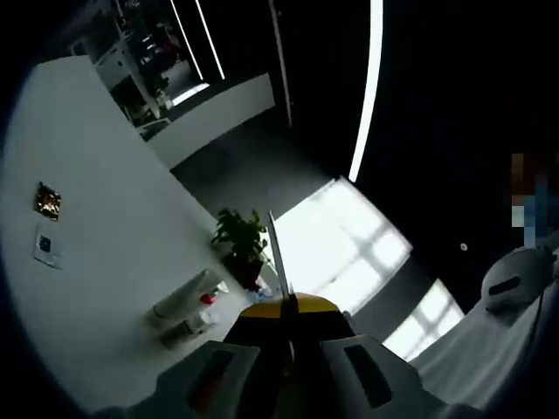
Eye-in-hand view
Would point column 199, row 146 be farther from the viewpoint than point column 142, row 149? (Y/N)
Y
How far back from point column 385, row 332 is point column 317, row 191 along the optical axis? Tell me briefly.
Around 3.7 feet, I think.
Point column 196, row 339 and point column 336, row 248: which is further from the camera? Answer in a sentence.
I think point column 336, row 248.
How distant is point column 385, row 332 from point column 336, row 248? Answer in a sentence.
I'd say 4.8 feet.
